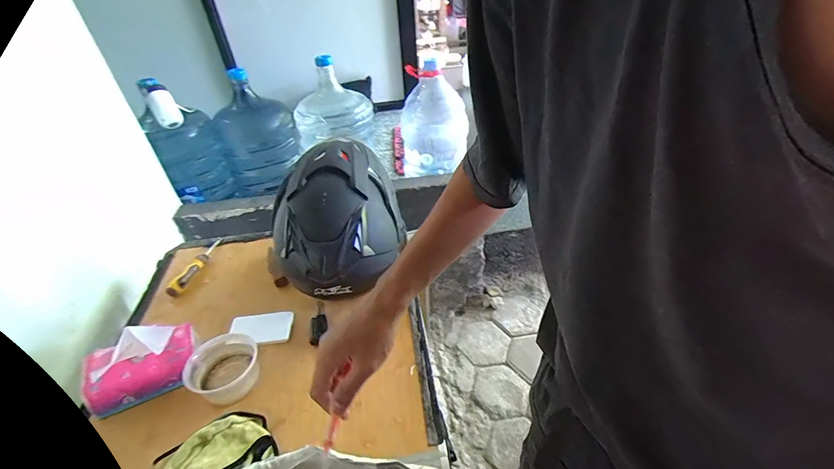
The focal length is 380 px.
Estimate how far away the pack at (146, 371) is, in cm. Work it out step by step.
Edge pixels: (81, 387), (196, 340)
Physical span ≈ 21.3 cm
Apparent span = √((196 − 81)² + (387 − 340)²) = 124 px
Distance from the camera = focal length × physical span ÷ apparent span = 380 × 21.3 ÷ 124 = 65.3 cm
